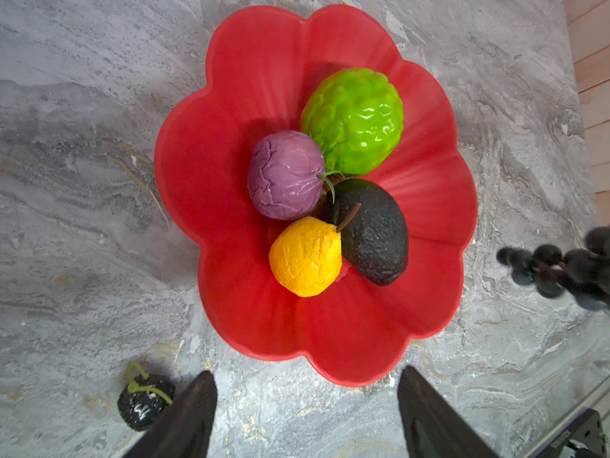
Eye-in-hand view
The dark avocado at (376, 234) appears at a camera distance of 184 mm.
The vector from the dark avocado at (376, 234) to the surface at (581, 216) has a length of 471 mm.
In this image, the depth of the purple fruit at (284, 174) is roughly 162 mm.
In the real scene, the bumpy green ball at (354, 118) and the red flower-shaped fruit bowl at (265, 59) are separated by 75 mm, point to point.
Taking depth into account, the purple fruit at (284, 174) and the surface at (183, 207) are 61 mm apart.
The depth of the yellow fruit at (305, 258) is 167 mm.
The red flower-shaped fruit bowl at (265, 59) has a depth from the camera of 183 mm.
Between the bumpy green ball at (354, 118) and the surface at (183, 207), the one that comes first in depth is the surface at (183, 207).
